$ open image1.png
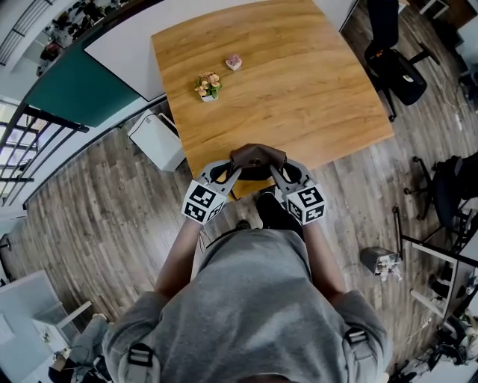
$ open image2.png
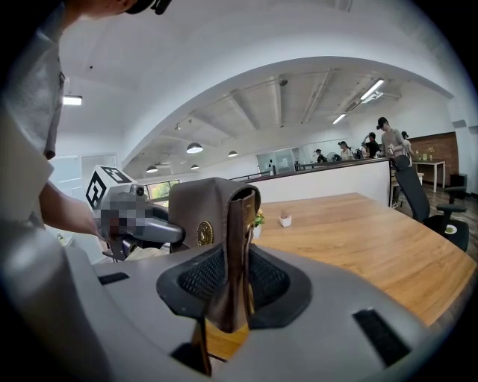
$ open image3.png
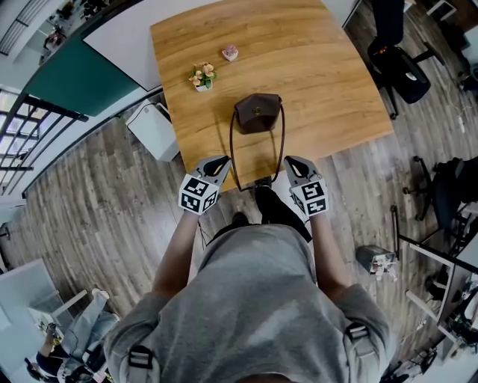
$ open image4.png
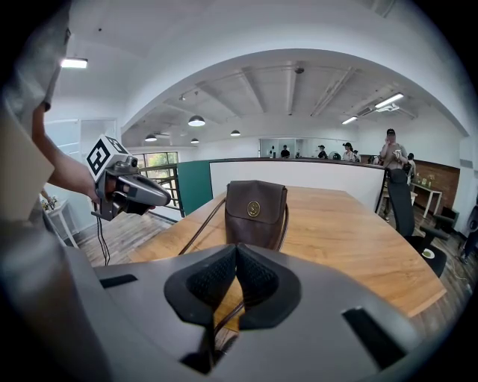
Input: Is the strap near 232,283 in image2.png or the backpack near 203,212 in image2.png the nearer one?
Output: the strap
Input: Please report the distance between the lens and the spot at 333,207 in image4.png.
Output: 54.6 centimetres
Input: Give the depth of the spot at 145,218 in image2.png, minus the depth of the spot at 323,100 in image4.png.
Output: -309.8 centimetres
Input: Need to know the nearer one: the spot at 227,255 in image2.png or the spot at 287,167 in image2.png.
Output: the spot at 227,255 in image2.png
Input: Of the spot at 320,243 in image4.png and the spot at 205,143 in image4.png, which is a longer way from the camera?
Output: the spot at 205,143 in image4.png
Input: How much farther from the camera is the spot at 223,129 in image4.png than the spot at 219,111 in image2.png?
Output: 240.1 centimetres
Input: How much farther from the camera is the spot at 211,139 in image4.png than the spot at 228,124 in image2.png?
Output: 166.8 centimetres
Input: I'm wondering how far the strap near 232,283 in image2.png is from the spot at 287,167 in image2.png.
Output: 662.4 centimetres
